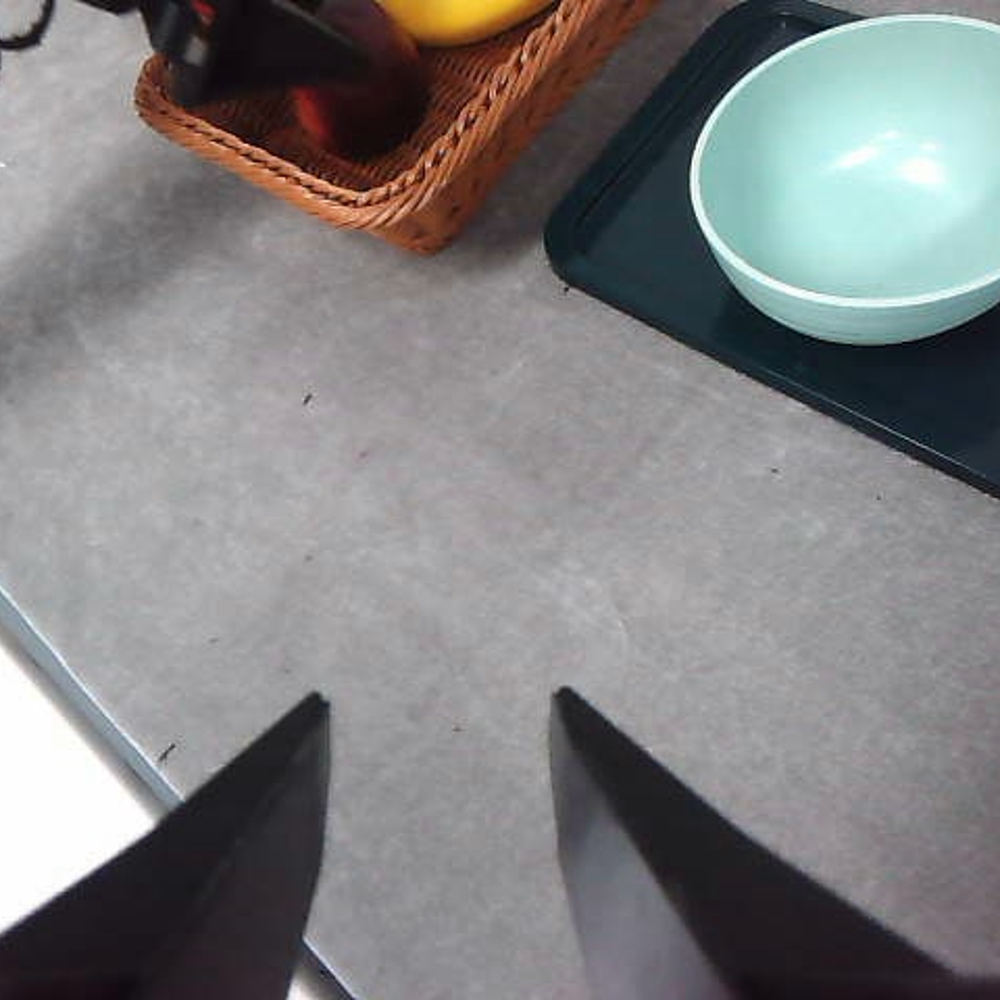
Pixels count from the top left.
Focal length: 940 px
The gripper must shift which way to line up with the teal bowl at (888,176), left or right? right
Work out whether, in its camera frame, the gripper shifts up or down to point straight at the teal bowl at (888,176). up
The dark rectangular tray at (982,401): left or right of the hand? right
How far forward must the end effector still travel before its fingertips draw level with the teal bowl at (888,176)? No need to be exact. 11 in
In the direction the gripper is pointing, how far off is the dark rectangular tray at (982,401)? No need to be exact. 8 in
